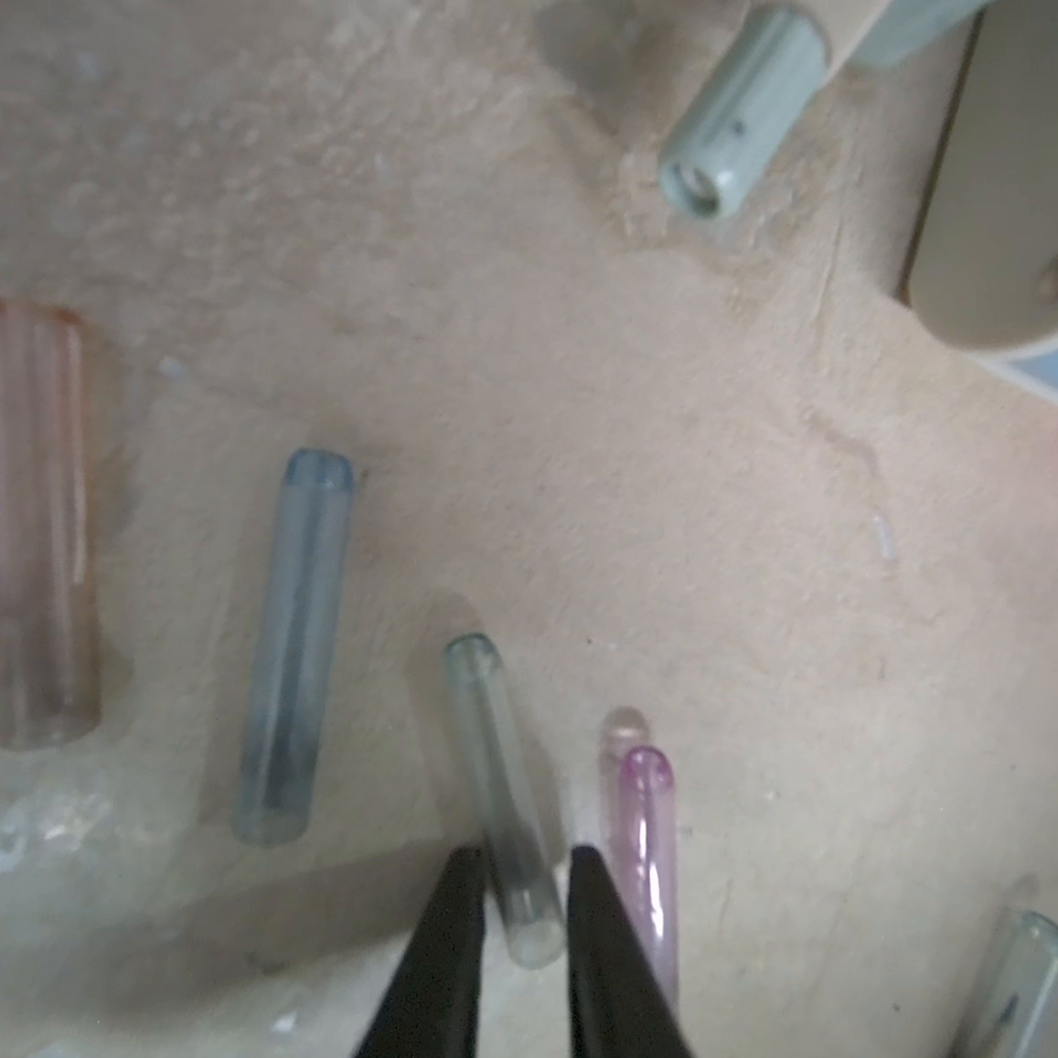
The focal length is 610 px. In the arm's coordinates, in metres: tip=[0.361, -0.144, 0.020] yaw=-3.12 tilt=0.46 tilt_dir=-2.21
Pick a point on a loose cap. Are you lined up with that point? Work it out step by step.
Loose cap: at (500, 798)
Going straight down, the gripper lands at: (533, 879)
Offset right in the image ≈ -0.006 m
Offset up in the image ≈ 0.015 m
Image right, in the arm's axes = (cos(yaw), sin(yaw)) = (cos(-3.12), sin(-3.12)) = (-1.000, -0.022)
Image up, in the arm's axes = (-sin(yaw), cos(yaw)) = (0.022, -1.000)
Move = offset right · image right + offset up · image up = -0.006 · (-1.000, -0.022) + 0.015 · (0.022, -1.000) = (0.006, -0.015) m
Goal = tip + move = (0.361, -0.144) + (0.006, -0.015) = (0.367, -0.159) m
Distance to move = √(0.006² + (-0.015)²) = 0.016 m
Lined up (within 0.02 m)? 0.016 < 0.02, so yes
